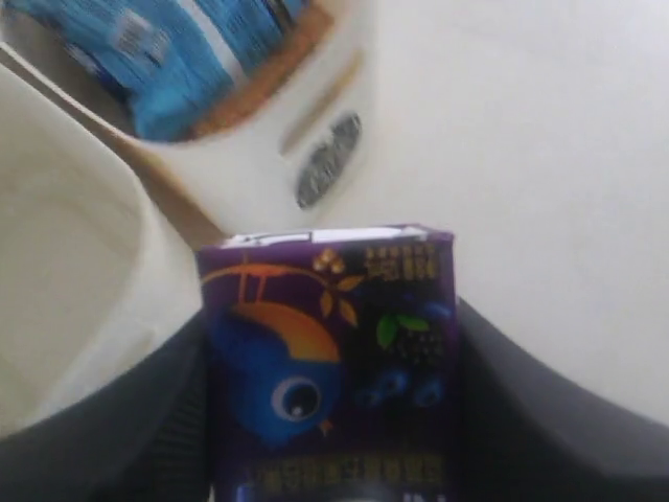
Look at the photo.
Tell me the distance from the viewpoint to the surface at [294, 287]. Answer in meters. About 0.087 m from the camera.
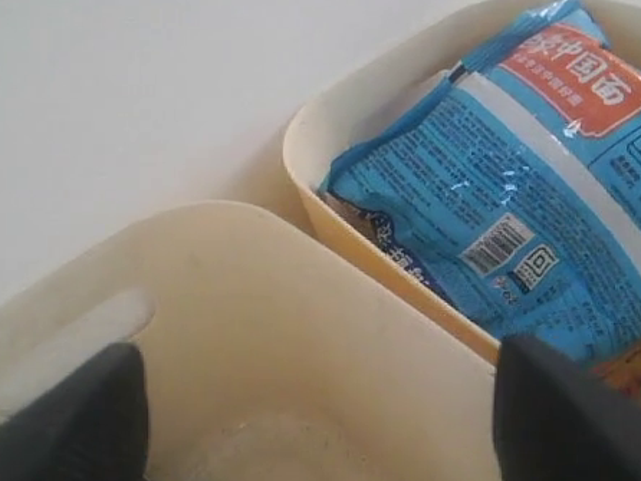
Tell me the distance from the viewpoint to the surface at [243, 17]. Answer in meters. About 0.285 m from the camera.
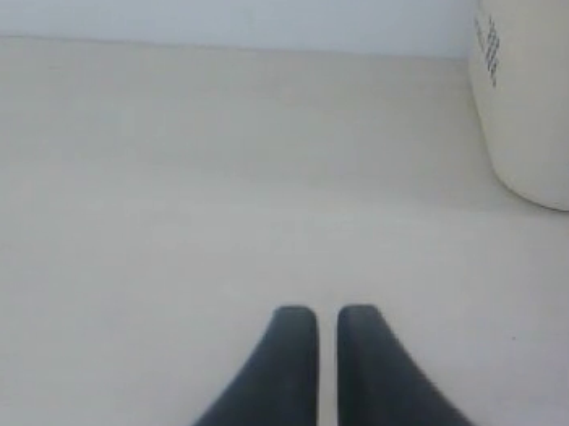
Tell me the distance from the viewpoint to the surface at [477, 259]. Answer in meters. About 0.428 m from the camera.
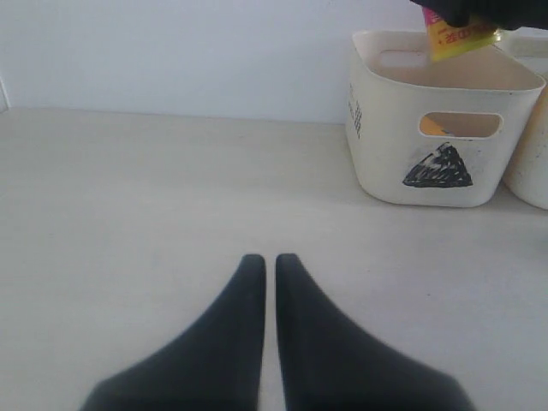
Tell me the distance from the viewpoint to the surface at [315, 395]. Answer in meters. About 0.050 m from the camera.
